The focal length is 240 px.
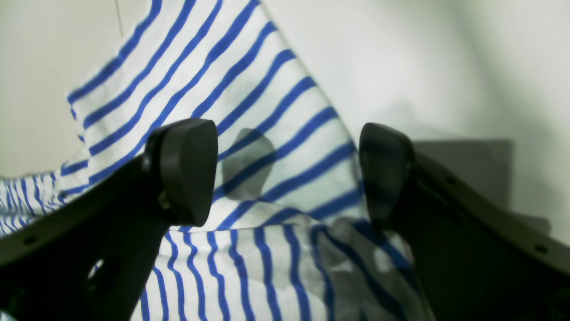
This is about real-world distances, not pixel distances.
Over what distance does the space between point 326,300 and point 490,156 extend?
9.7 centimetres

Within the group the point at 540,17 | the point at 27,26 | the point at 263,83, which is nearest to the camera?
the point at 540,17

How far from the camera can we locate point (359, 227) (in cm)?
11.6

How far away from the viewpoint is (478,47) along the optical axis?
0.302ft

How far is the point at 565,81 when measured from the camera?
0.273 feet

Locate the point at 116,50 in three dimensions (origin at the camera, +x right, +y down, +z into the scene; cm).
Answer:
(-11.9, -7.8, 17.0)

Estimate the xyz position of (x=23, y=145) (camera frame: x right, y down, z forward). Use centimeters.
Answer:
(-25.2, -1.5, 23.1)

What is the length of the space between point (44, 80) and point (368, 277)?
0.959ft

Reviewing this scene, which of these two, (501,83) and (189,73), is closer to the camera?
(501,83)

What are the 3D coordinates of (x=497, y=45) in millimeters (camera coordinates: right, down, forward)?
(79, -43, 90)

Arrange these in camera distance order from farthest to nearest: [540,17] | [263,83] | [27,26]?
1. [27,26]
2. [263,83]
3. [540,17]

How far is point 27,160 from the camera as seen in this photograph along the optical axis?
230mm

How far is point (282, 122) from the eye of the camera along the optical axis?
4.98 inches

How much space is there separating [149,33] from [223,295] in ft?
0.565

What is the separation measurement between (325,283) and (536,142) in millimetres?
104

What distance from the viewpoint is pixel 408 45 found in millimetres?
101

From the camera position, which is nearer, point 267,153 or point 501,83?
point 501,83

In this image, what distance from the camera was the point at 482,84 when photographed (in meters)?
0.093

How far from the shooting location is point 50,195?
21.6 centimetres

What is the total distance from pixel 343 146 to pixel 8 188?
0.341 metres

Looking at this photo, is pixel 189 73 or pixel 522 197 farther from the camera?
pixel 189 73

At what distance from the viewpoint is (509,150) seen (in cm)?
9.2

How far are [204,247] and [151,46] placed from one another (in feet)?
0.436
